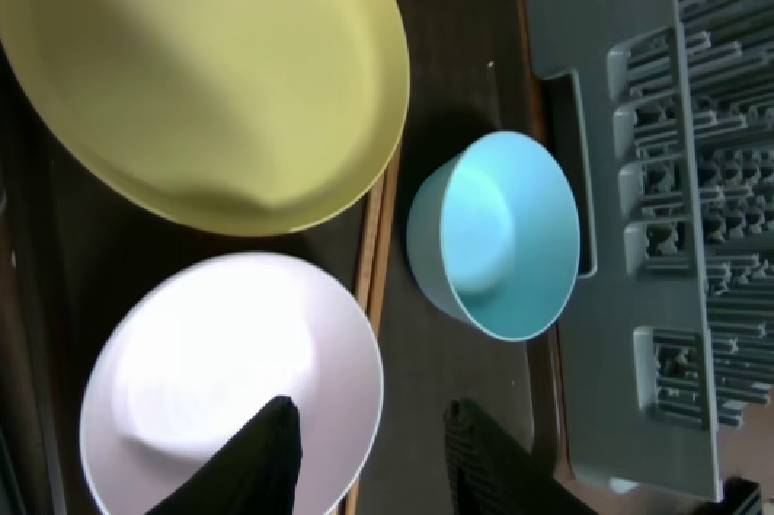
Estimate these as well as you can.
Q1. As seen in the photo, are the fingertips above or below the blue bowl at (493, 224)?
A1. Below.

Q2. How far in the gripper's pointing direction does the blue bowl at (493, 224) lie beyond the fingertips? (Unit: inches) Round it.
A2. Around 9 inches.

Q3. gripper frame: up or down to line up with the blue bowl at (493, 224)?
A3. Down.

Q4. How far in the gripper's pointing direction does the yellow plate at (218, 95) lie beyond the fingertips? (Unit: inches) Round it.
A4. Around 7 inches.

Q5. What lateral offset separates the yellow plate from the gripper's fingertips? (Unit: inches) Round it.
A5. Left by 3 inches.

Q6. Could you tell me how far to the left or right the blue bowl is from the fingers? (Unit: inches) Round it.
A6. Right by 3 inches.

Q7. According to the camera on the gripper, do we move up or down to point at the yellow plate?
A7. Up.

